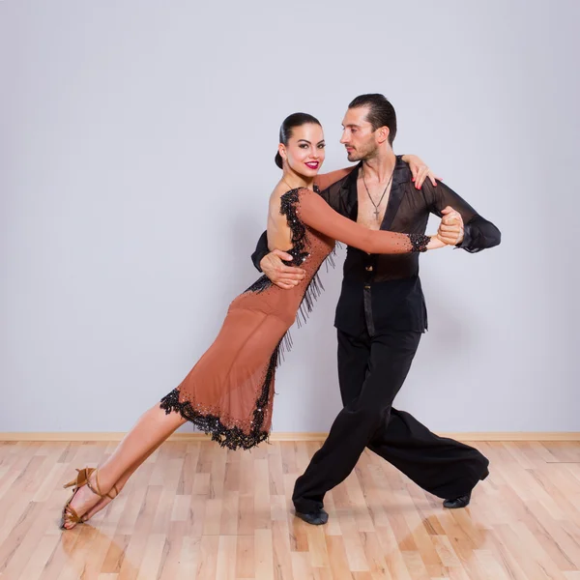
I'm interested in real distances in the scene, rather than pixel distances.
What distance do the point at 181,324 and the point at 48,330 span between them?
65 centimetres

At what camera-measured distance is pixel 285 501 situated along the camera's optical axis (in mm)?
3906

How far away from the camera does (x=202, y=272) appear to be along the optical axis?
4609 millimetres

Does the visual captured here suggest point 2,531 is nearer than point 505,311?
Yes

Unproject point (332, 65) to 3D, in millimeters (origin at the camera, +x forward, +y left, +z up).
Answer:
(4473, -199, 1063)

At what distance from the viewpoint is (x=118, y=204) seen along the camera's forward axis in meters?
4.54

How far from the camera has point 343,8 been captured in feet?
14.6

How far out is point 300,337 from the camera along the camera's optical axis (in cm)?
466

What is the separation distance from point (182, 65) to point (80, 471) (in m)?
1.96

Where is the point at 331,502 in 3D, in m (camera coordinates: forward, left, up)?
(3.90, -0.17, -0.87)

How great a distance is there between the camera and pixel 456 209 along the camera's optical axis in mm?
3611

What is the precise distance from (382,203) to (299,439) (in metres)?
1.60

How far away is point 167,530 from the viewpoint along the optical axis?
141 inches

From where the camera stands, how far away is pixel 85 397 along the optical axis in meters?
4.71

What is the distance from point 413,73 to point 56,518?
2565 mm

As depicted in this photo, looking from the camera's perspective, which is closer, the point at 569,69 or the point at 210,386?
the point at 210,386

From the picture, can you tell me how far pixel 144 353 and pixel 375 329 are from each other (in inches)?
58.6

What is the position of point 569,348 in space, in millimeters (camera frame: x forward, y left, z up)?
(4738, -1402, -293)

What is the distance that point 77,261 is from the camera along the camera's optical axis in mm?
4590

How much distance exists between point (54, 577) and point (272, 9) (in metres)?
2.71
